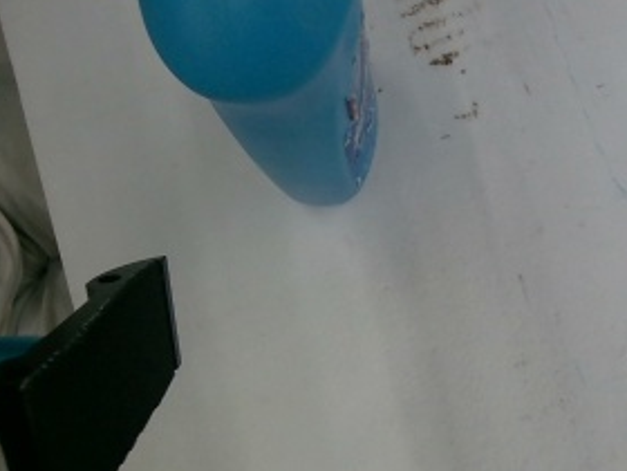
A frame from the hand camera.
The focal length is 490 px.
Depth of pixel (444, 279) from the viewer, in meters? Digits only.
0.254
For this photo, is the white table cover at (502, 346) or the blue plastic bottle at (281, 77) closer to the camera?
blue plastic bottle
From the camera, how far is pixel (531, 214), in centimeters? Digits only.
25.1
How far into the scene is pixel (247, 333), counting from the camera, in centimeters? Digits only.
26.5
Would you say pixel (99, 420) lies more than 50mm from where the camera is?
Yes
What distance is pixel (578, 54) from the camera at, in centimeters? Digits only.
25.6
